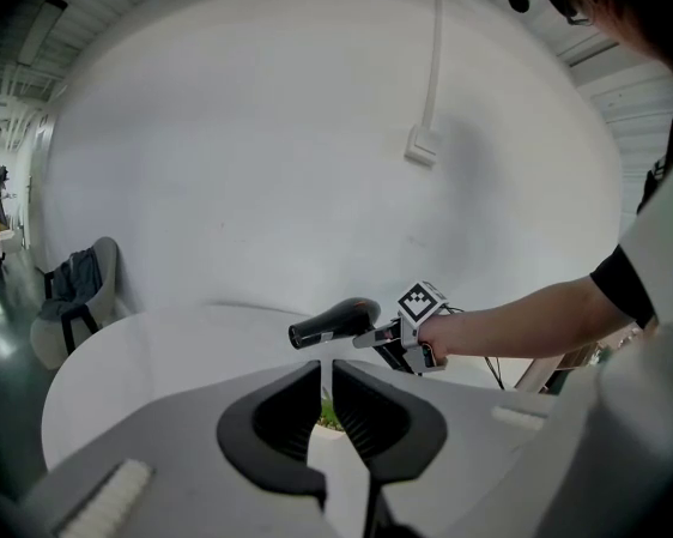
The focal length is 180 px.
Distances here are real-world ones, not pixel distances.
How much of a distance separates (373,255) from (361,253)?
1.42 inches

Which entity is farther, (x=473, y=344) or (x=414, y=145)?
(x=414, y=145)

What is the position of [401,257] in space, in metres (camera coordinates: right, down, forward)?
(0.194, -0.036, 0.520)

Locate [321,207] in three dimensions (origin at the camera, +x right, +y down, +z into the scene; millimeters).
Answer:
(-41, -170, 487)

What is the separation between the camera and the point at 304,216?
0.49m

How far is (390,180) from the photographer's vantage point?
1.531 ft

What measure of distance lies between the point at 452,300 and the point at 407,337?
0.38 metres

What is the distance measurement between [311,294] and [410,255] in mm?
320

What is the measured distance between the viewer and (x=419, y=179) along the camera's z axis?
18.24 inches

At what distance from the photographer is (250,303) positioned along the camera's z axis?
0.56 metres

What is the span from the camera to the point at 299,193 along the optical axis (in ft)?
1.56

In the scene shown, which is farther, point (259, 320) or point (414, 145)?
point (259, 320)

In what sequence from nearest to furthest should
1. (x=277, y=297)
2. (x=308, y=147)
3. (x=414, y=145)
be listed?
(x=414, y=145)
(x=308, y=147)
(x=277, y=297)

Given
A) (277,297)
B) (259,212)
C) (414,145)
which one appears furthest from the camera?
(277,297)

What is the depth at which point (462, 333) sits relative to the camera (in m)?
0.26

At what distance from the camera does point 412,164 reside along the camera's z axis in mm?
453

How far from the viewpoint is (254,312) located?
0.52m

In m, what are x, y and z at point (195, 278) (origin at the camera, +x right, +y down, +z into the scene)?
(-0.500, 0.031, 0.542)

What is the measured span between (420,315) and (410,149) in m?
0.42

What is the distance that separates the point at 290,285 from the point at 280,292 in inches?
1.64

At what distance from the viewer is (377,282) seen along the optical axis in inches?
21.29

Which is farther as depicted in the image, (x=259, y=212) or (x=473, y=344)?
(x=259, y=212)

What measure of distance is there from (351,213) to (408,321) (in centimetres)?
32.4
